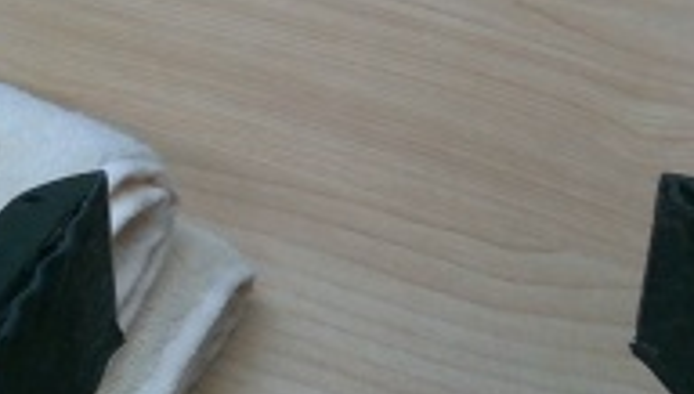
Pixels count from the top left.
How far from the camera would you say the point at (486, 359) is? About 189 mm
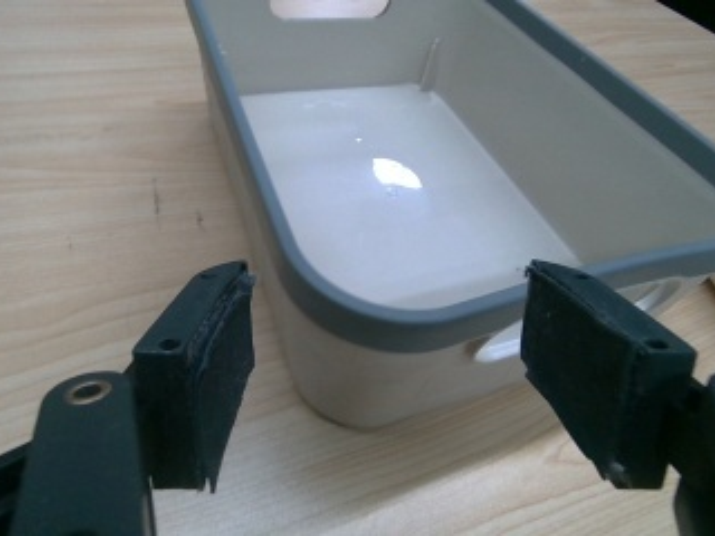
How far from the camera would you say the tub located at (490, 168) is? About 326 mm
